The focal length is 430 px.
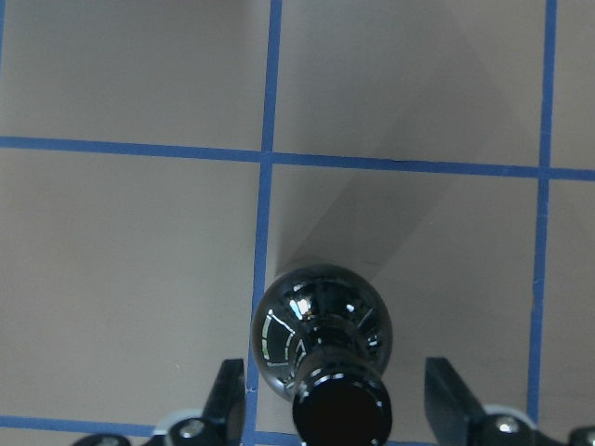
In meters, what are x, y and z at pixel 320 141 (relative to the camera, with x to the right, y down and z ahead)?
(0.016, -0.070, 0.372)

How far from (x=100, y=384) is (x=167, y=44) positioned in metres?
0.298

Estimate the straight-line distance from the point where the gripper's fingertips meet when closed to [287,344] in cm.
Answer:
4.3

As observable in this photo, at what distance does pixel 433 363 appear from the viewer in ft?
0.484

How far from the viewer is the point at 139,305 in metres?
0.368

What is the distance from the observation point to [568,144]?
14.72 inches

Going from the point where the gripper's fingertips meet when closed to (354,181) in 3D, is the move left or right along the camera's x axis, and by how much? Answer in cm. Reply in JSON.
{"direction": "right", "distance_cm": 3.4}

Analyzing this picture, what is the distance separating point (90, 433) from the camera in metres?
0.366

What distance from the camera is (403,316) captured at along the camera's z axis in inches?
14.56

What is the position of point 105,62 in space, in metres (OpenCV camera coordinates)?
(-0.169, -0.138, 0.371)

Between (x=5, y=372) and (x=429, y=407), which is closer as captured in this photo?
(x=429, y=407)

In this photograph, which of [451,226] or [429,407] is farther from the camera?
[451,226]

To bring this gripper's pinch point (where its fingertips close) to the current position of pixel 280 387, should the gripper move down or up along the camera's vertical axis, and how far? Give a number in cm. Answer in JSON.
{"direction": "down", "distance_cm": 2.3}

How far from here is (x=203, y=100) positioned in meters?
0.371

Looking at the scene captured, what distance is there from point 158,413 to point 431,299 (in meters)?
0.253

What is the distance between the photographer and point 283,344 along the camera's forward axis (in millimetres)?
203

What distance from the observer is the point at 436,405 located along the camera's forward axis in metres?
0.141

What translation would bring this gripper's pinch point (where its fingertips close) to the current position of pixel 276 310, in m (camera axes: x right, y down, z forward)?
(-0.024, -0.015, 0.049)

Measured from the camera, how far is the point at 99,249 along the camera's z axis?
0.368 meters

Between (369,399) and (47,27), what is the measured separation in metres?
0.409

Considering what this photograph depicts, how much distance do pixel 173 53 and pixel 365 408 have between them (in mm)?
345

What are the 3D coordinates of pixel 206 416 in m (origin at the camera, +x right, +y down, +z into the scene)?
(-0.026, 0.052, 0.116)

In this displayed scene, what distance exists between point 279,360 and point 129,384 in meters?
0.222

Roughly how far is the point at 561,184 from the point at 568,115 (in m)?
0.061
